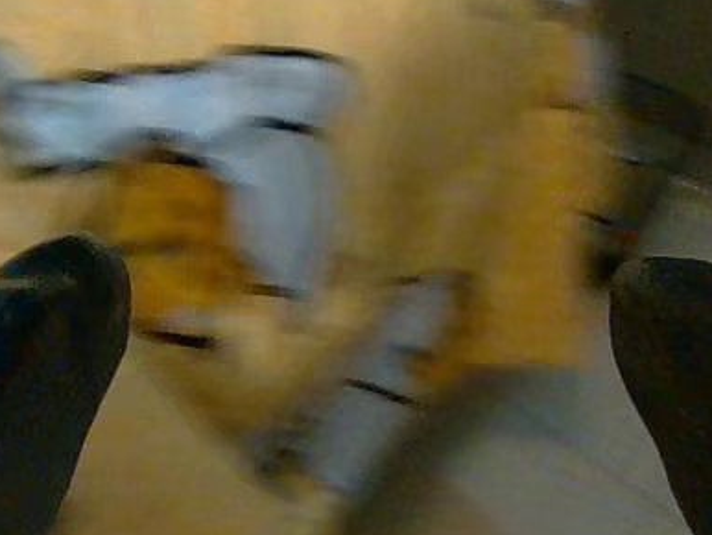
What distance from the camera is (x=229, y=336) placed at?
36.4cm

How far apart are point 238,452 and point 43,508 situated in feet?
1.058

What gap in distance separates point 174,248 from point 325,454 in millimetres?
254

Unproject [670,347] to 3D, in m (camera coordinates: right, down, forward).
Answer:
(0.037, 0.009, 0.091)

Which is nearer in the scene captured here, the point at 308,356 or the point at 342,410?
the point at 308,356

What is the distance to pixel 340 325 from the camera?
44.1cm

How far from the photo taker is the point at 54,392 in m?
0.078

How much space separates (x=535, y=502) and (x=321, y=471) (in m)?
0.398

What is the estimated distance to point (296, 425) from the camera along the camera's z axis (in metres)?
0.470

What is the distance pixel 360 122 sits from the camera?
0.418 metres

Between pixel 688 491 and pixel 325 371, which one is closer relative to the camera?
pixel 688 491

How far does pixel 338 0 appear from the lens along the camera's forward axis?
0.421 m

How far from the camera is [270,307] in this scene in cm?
38.4

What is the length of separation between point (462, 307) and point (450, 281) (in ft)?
0.154

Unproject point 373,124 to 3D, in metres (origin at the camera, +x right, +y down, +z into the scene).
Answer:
(0.009, -0.082, 0.425)

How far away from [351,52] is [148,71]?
0.402ft

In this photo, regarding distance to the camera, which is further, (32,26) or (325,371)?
(325,371)

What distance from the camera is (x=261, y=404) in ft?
1.326

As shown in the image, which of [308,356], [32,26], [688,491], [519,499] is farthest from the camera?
[519,499]

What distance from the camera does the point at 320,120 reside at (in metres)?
0.400

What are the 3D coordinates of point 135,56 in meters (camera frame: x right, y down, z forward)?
(-0.105, -0.101, 0.344)

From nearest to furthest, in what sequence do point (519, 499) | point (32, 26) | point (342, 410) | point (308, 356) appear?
1. point (32, 26)
2. point (308, 356)
3. point (342, 410)
4. point (519, 499)

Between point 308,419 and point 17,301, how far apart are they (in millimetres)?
419
